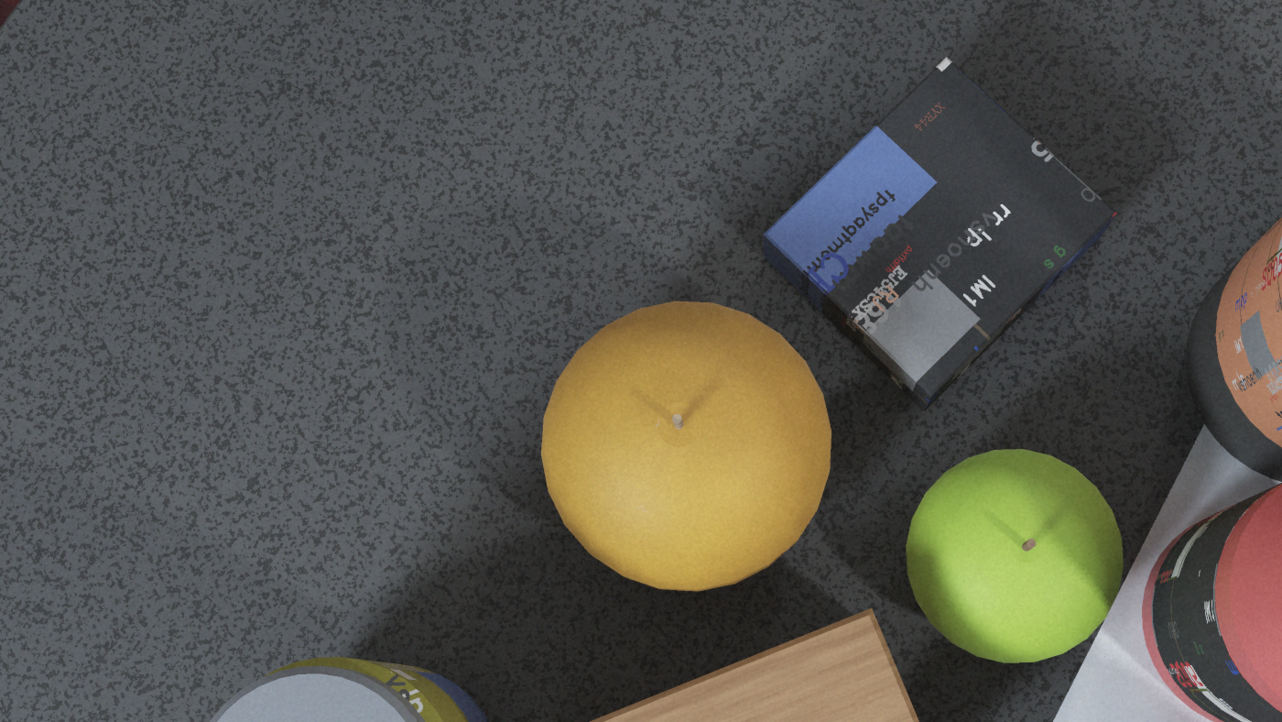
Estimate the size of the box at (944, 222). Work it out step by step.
Physical span ~ 8.2 cm
Edge pixels: (839, 328), (1031, 136)
Span in the image = sqrt((1031 - 839)**2 + (328 - 136)**2) = 272 px
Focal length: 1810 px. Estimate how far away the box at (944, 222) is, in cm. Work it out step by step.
Depth = focal length * physical span / span in the image = 1810 * 8.2 / 272 = 54.6 cm
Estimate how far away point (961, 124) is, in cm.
54.9
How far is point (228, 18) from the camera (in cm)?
60.6
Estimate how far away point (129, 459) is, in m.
0.579
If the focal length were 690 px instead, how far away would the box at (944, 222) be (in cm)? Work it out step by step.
Depth = focal length * physical span / span in the image = 690 * 8.2 / 272 = 20.8 cm
